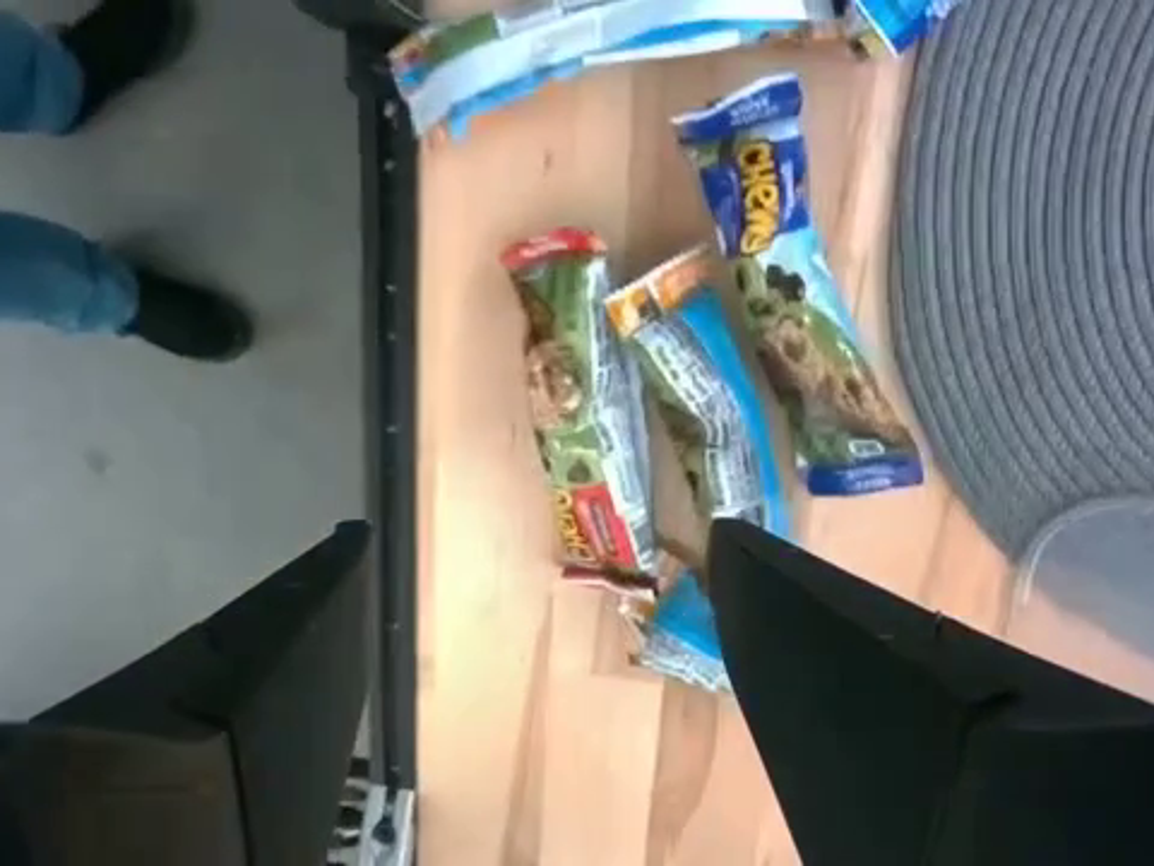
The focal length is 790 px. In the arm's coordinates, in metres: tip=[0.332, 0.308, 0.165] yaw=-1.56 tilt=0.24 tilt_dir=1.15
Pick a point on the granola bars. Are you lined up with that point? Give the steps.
Granola bars: at (683, 412)
Going straight down, the gripper lands at: (623, 361)
Error right in the image ~ 0.021 m
Error up in the image ~ -0.017 m
Image right, in the arm's axes = (cos(yaw), sin(yaw)) = (cos(-1.56), sin(-1.56)) = (0.011, -1.000)
Image up, in the arm's axes = (-sin(yaw), cos(yaw)) = (1.000, 0.011)
Move = error right * image right + error up * image up = 0.021 * (0.011, -1.000) + (-0.017) * (1.000, 0.011) = (-0.017, -0.021) m
Goal = tip + move = (0.332, 0.308) + (-0.017, -0.021) = (0.315, 0.287) m
Distance to move = sqrt((-0.017)**2 + (-0.021)**2) = 0.027 m
Lined up (within 0.02 m)? 0.027 >= 0.02, so no
